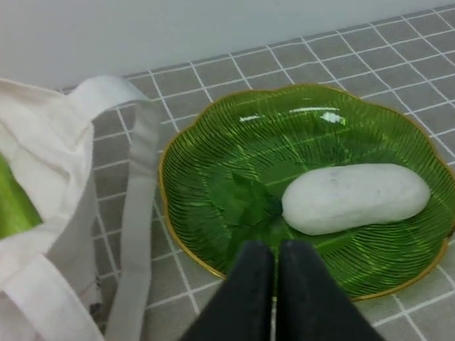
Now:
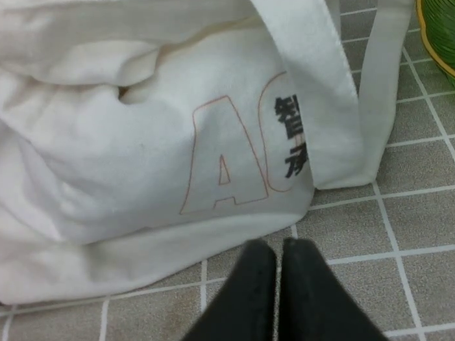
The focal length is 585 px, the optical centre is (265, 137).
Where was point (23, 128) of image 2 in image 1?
out of view
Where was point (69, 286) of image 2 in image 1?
out of view
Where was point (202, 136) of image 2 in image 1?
out of view
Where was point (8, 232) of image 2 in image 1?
out of view
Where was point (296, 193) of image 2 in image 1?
out of view
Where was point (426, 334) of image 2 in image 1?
out of view
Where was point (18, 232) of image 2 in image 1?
out of view
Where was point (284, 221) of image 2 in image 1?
out of view
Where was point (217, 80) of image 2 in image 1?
out of view
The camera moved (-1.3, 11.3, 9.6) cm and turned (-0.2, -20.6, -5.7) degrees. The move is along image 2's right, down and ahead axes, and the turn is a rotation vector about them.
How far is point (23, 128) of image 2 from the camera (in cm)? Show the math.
Same point in image 1: out of view, so can't triangulate
Depth by eye ≈ 21.6 cm
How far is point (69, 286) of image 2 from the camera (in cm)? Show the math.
Same point in image 1: out of view, so can't triangulate
Depth by eye ≈ 26.9 cm
